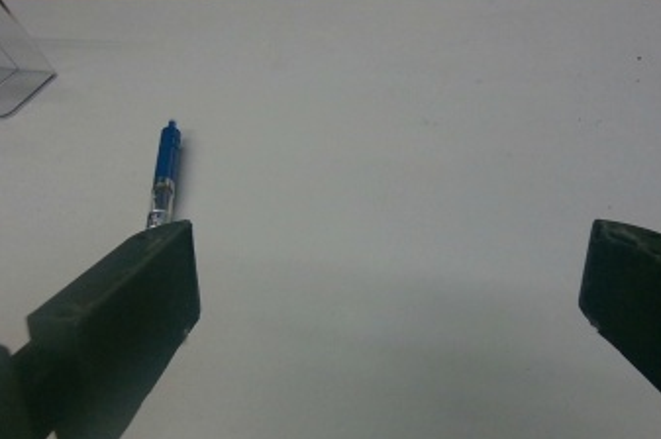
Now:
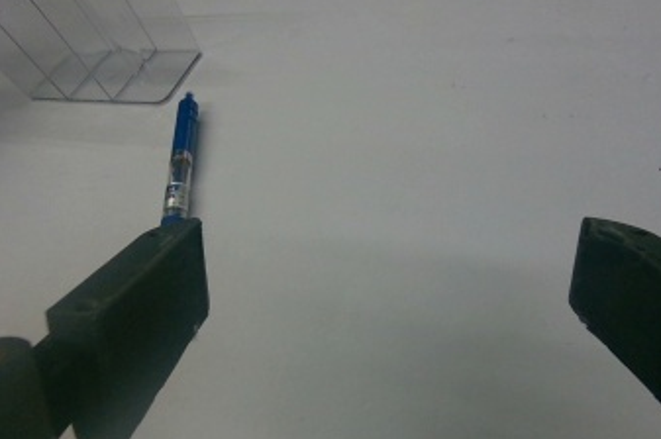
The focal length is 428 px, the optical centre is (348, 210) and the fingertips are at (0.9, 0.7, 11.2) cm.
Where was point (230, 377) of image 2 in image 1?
[211, 396]
